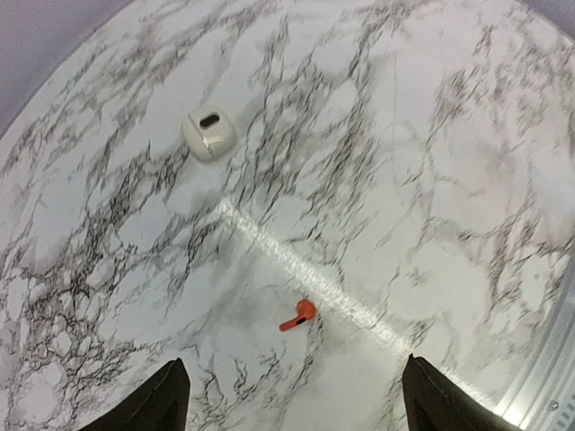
From this vantage point, how far off is pixel [101, 375]?
Options: 22.3 cm | 12.1 cm | 41.1 cm | 6.6 cm
Answer:
22.3 cm
Let me know the depth of pixel [246, 285].
Options: 9.2 cm | 14.9 cm | 24.1 cm
Answer:
24.1 cm
What's the depth to pixel [309, 406]?
Options: 21.3 cm | 45.4 cm
Answer:
21.3 cm
